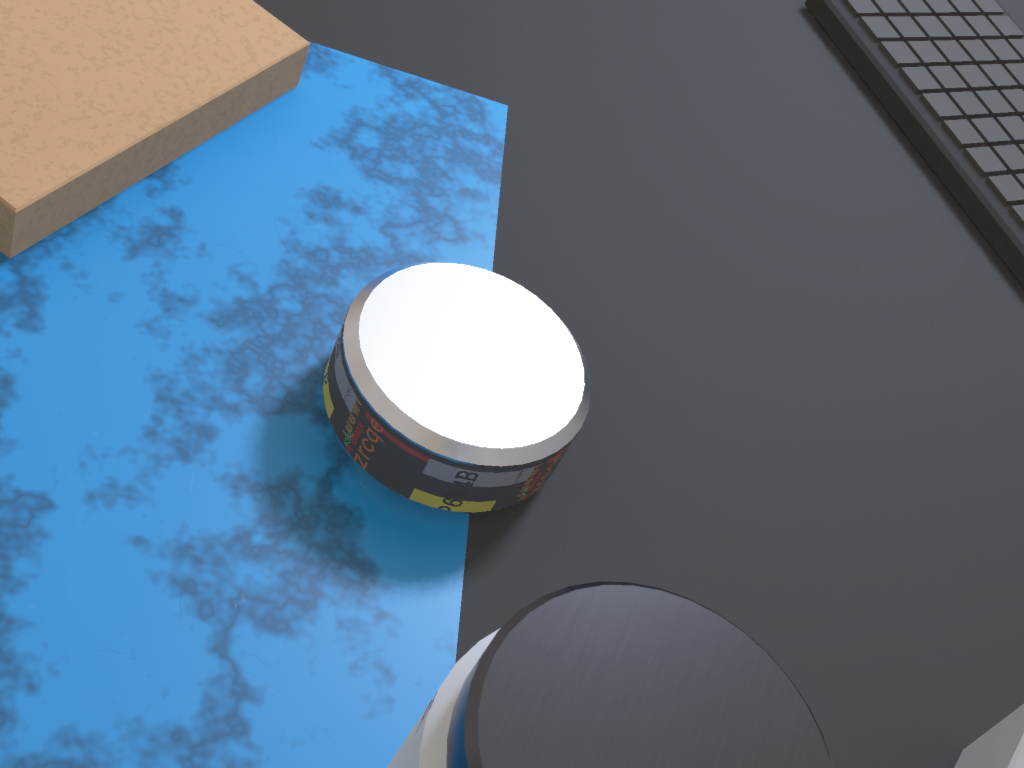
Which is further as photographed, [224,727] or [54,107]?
[54,107]

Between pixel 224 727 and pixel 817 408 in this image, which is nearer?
pixel 224 727

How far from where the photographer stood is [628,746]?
0.273 metres

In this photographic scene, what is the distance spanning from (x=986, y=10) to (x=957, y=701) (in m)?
0.439

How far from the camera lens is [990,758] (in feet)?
1.446

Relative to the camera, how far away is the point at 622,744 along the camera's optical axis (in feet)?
0.895

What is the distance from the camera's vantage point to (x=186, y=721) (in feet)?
1.283

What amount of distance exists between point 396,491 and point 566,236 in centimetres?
15.9

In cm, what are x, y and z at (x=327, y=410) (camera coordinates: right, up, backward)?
(-6.0, -0.9, -46.7)

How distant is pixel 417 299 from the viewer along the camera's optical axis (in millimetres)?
471

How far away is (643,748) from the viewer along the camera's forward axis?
27.4 centimetres

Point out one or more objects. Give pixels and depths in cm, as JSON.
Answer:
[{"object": "can", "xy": [455, 387], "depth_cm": 45.2}]

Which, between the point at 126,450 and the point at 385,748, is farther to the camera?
the point at 126,450

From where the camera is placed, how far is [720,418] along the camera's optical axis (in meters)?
0.537

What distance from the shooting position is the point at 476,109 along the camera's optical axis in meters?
0.601

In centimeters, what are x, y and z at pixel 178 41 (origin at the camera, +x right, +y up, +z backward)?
(-12.3, 12.6, -52.8)

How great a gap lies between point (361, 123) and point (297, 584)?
21.6 centimetres

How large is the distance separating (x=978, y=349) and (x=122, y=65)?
0.369 metres
